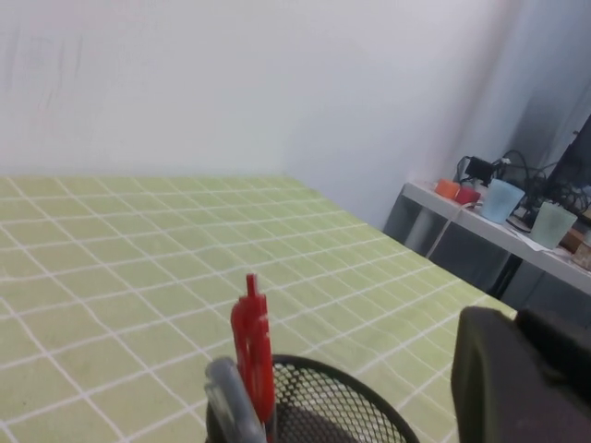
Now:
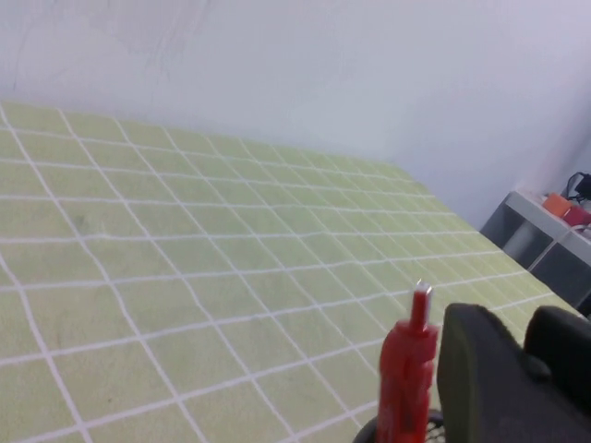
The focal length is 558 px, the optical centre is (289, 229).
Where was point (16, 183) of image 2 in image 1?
out of view
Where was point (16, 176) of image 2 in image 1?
out of view
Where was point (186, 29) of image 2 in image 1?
out of view
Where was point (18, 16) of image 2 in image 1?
out of view
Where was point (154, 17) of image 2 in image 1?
out of view
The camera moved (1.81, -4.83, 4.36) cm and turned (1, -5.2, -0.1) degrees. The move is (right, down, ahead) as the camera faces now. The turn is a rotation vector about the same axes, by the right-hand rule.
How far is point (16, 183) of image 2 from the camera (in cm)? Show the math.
Same point in image 1: out of view, so can't triangulate
Depth ≈ 56.5 cm
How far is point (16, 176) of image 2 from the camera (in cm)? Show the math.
Same point in image 1: out of view, so can't triangulate
Depth ≈ 57.3 cm
